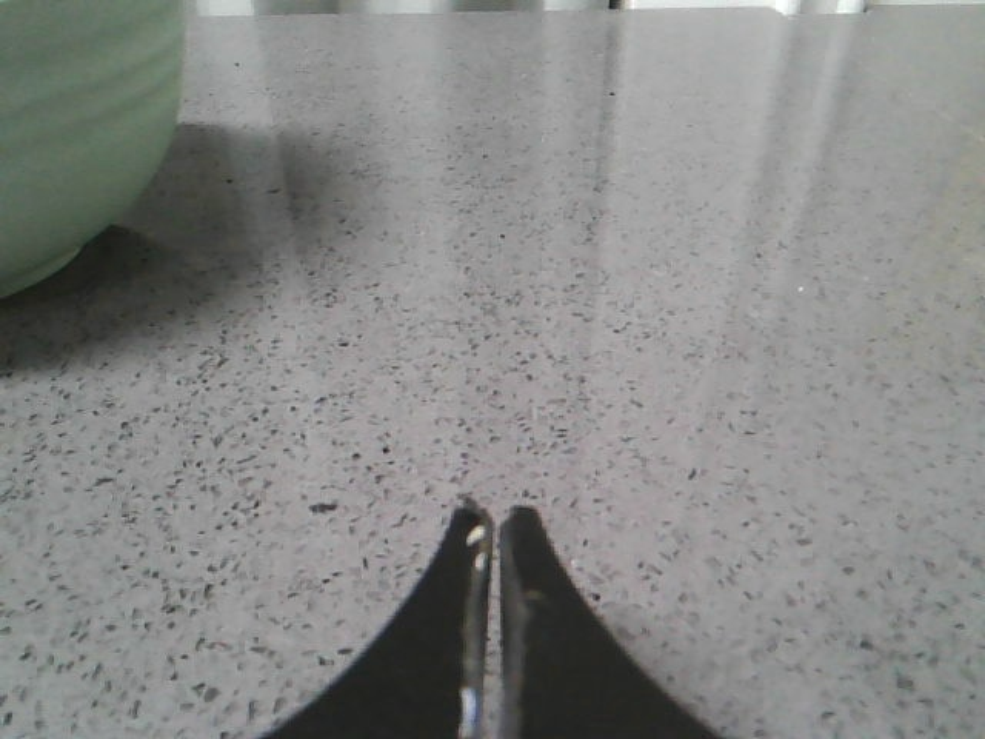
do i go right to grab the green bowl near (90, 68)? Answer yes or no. No
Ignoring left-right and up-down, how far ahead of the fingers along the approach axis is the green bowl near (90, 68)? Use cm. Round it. For the fingertips to be even with the green bowl near (90, 68), the arm must advance 12 cm.
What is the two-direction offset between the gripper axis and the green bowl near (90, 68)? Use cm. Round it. Aligning the claw with the green bowl near (90, 68) in the tool frame takes 11 cm left and 7 cm up.
